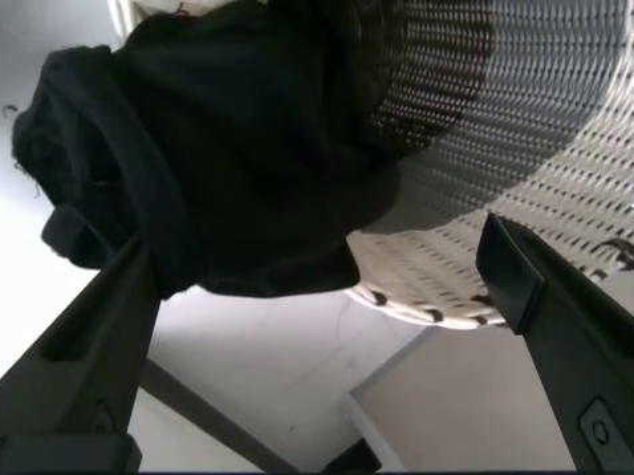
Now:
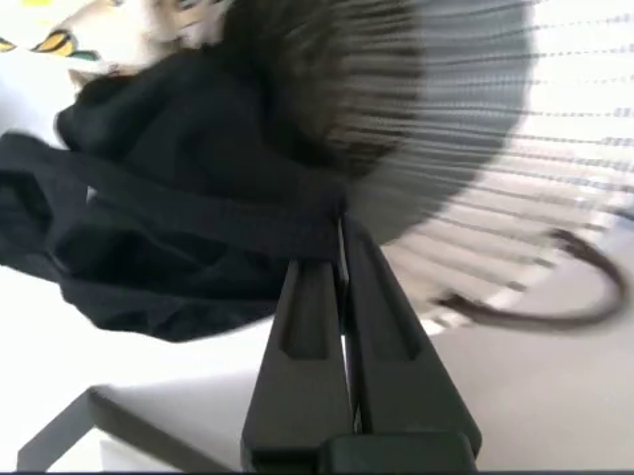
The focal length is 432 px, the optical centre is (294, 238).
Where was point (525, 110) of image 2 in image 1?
[600, 105]
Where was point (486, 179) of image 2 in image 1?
[540, 174]
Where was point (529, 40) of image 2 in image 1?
[619, 26]
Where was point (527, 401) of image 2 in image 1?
[539, 403]
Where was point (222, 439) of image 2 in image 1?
[231, 394]
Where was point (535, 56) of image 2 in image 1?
[622, 45]
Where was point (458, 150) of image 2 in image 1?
[518, 139]
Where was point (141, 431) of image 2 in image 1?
[156, 376]
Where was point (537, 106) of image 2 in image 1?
[613, 102]
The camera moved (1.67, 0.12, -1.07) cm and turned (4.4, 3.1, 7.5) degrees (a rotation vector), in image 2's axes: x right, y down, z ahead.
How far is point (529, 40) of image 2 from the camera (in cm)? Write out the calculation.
Same point in image 1: (619, 26)
Lens distortion: too large to triangulate
Depth by eye ≈ 46.7 cm
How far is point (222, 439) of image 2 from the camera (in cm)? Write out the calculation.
Same point in image 1: (231, 394)
Lens distortion: small
Corrected for the turn = (231, 394) rotated by (-4.4, -3.1, -7.5) degrees = (229, 443)
Shift in x = 229 - 222 = 7 px, too small to triangulate
Depth by eye ≈ 87.6 cm
